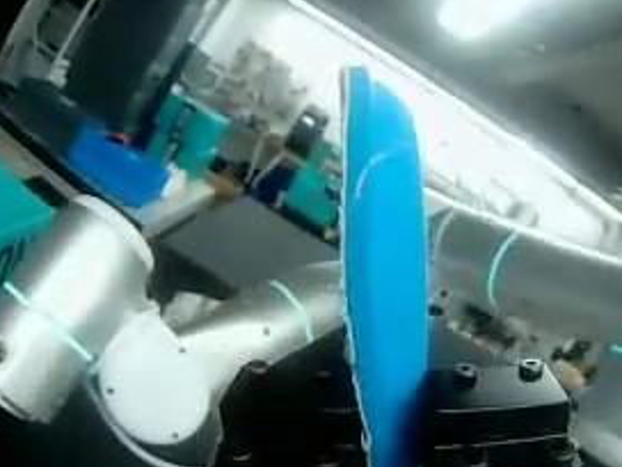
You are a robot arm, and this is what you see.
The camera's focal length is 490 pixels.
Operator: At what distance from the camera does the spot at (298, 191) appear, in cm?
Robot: ~291.9 cm
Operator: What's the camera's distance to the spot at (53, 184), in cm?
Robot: ~133.5 cm
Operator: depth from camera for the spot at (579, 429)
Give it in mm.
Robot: ~341 mm
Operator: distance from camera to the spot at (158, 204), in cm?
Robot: ~158.5 cm
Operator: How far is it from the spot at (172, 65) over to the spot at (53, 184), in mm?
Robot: ~755 mm
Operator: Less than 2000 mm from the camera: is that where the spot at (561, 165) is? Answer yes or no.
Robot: No
